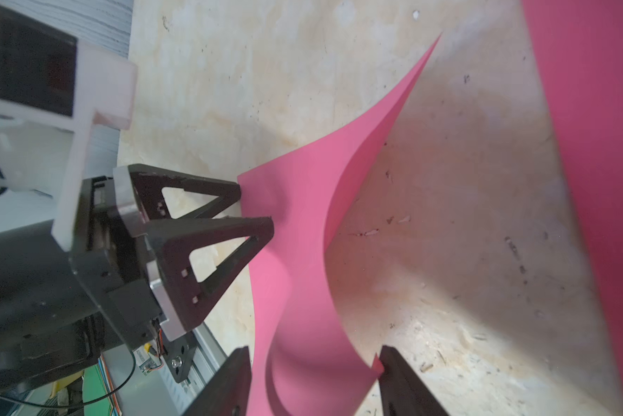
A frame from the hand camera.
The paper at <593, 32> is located 156mm from the end effector's fingertips.
